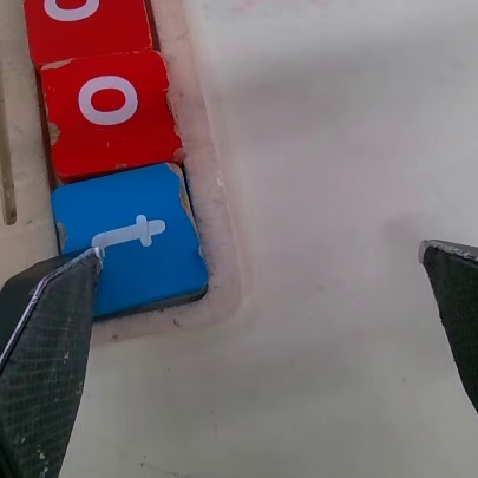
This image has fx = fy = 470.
Q: Camera distance of the red second-o block @ (106, 107)?
A: 112mm
Q: Can I get the width of the red second-o block @ (106, 107)?
A: 28mm
Q: distance from camera to the small blue tile @ (157, 268)?
A: 103mm
